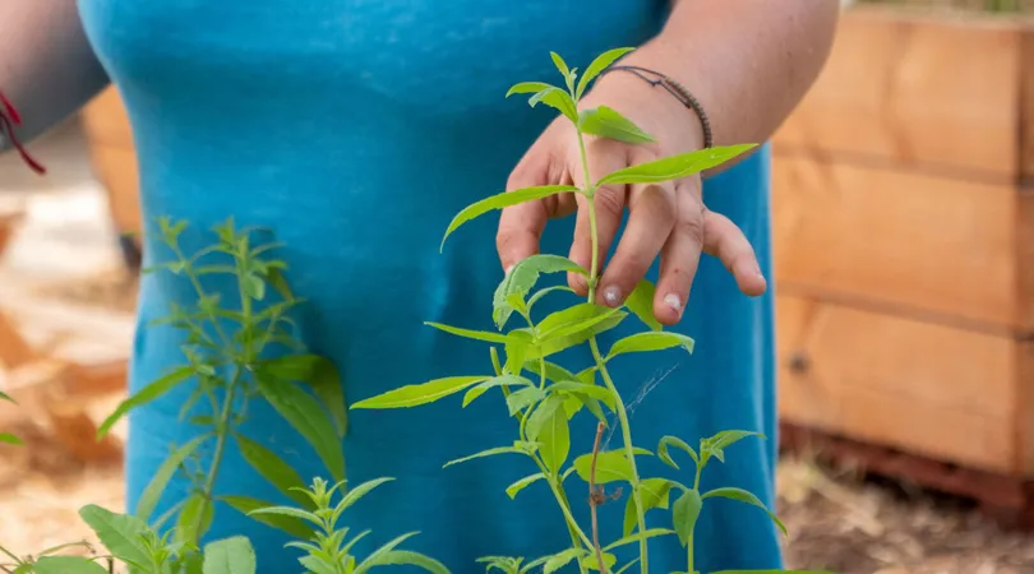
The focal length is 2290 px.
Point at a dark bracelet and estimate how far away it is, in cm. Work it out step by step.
Pixel: (673, 92)
Edges: (610, 66), (714, 142)
Size in pixels = √((714 − 610)² + (142 − 66)²) = 129 px
Actual size ≈ 6.3 cm
Depth = focal length × actual size / size in pixels = 2290 × 6.3 / 129 = 111.8 cm
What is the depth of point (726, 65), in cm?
116.0
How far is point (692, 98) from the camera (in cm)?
113.1
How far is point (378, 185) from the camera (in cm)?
127.5
